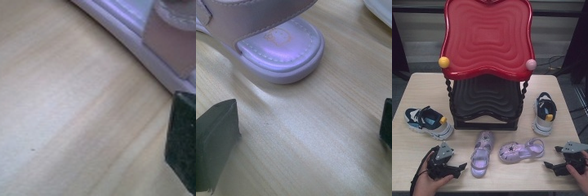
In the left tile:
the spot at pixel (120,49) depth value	6 in
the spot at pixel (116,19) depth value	5 in
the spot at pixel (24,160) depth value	4 in
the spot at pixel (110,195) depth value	4 in
